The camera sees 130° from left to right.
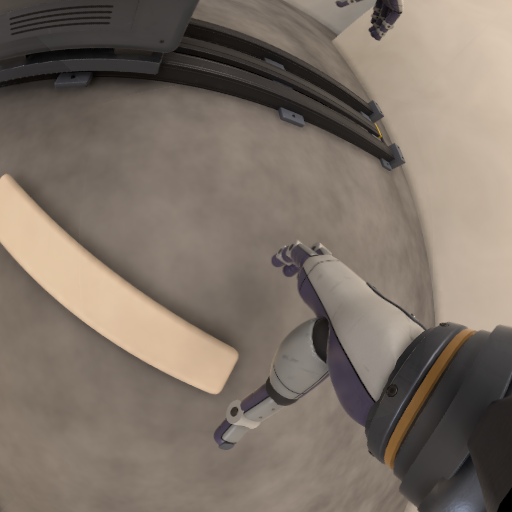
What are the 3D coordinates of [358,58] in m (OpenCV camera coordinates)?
(0.542, -1.045, 0.780)

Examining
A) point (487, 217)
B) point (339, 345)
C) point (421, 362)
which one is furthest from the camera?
point (487, 217)

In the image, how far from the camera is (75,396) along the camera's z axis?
149 mm

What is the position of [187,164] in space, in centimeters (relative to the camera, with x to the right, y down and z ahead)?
(-9.0, -12.0, 27.1)

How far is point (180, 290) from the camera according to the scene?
0.779 feet

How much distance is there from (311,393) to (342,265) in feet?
0.898

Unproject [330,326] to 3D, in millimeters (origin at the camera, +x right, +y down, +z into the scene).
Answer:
(31, 29, 87)

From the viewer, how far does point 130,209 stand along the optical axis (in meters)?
0.224

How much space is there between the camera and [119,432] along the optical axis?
0.161 meters

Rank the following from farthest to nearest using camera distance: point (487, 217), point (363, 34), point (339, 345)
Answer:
1. point (363, 34)
2. point (487, 217)
3. point (339, 345)

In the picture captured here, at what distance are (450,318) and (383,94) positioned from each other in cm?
98.7

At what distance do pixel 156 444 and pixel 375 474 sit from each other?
61.6 centimetres

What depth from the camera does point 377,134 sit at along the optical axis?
61.1 cm

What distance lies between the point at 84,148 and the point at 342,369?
1.074 ft

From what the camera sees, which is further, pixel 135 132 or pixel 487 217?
pixel 487 217

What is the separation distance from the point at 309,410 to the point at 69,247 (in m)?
0.382

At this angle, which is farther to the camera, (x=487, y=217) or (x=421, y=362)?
(x=487, y=217)

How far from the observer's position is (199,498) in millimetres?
171

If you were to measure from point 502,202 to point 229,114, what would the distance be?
0.857 meters

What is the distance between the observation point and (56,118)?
17.9cm

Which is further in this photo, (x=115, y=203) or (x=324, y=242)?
(x=324, y=242)

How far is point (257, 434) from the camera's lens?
24.0 cm

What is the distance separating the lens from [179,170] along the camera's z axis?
0.866ft
